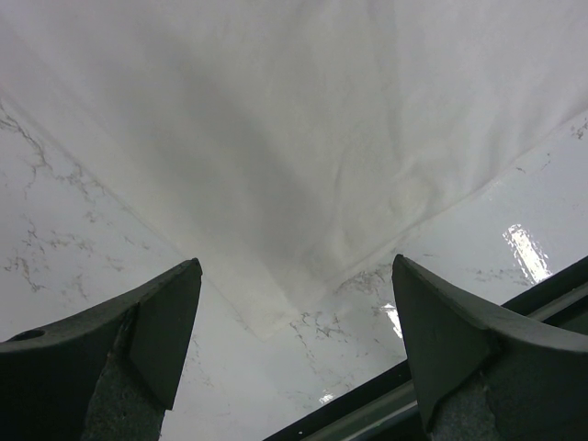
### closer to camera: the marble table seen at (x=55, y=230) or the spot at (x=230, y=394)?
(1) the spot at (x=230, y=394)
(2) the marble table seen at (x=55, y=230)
(2) the marble table seen at (x=55, y=230)

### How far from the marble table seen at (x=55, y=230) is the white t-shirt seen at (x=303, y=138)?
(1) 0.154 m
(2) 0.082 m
(1) 0.154 m

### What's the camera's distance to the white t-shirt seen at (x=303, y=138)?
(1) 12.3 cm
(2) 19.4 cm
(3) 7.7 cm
(2) 19.4 cm

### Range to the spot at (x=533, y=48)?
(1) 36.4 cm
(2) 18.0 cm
(2) 18.0 cm

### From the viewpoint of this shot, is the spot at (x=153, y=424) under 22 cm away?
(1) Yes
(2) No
(1) Yes

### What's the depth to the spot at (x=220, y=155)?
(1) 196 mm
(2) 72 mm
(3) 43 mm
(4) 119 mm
(1) 196 mm

